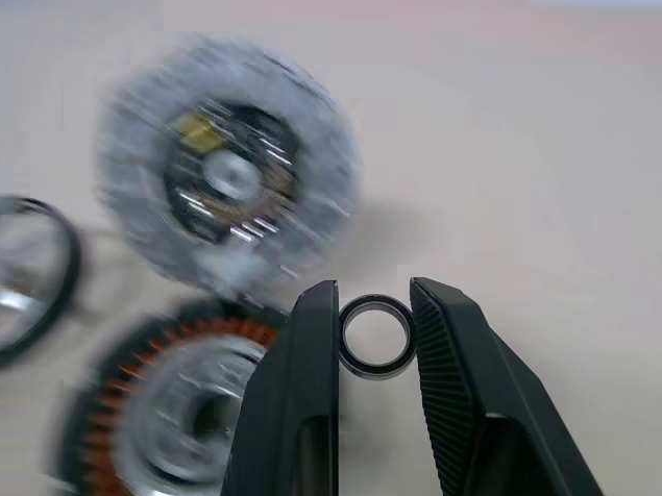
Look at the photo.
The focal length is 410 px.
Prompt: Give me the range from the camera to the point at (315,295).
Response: About 87 millimeters

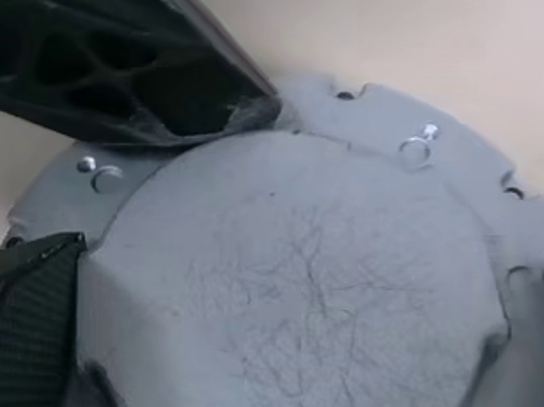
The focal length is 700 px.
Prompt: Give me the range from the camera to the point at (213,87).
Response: About 109 millimeters

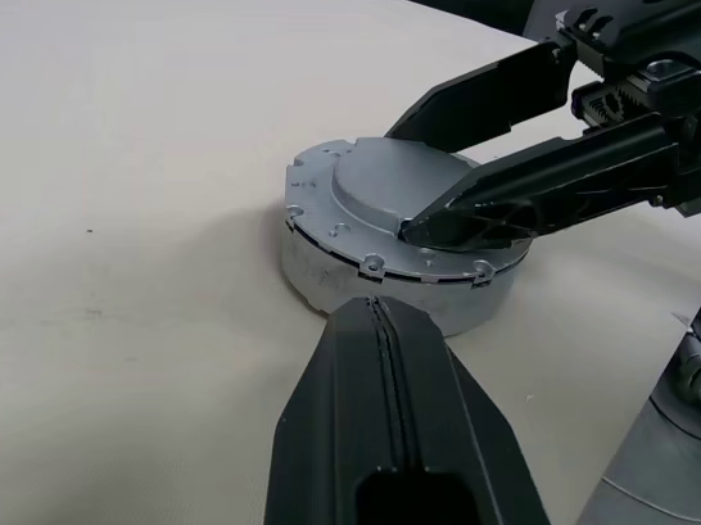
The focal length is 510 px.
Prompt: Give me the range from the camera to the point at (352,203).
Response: About 170 millimeters

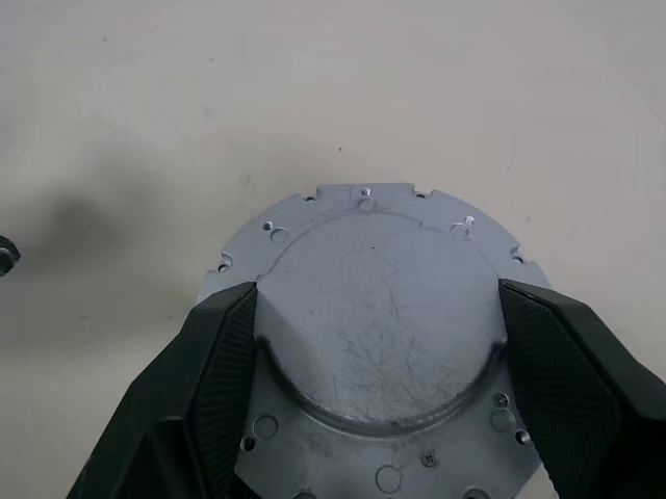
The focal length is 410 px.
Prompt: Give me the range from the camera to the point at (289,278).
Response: About 96 millimeters

